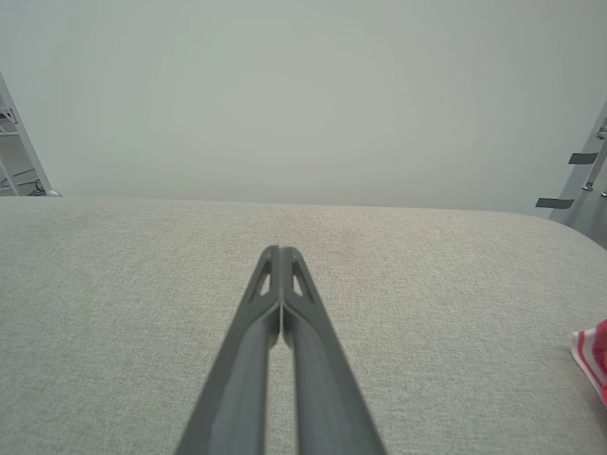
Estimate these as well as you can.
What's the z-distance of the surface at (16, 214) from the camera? 42 centimeters
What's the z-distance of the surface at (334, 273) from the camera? 32 centimeters
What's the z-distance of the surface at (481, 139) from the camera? 59 centimeters
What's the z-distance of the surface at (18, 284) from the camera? 29 centimeters
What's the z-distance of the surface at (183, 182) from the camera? 70 centimeters
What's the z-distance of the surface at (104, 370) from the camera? 22 centimeters
